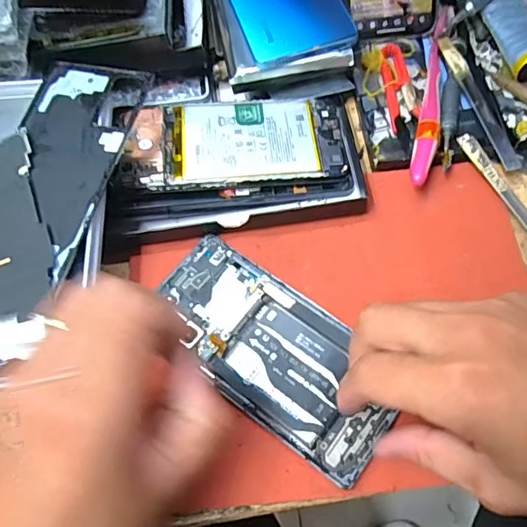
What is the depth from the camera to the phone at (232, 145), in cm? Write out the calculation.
Edges: (119, 162), (348, 151)
True size across the line of sight ~ 15.7 cm
Apparent size = sqrt((348 - 119)**2 + (162 - 151)**2) = 229 px
Focal length ~ 480 px
Distance from the camera = focal length * true size / apparent size = 480 * 15.7 / 229 = 32.9 cm
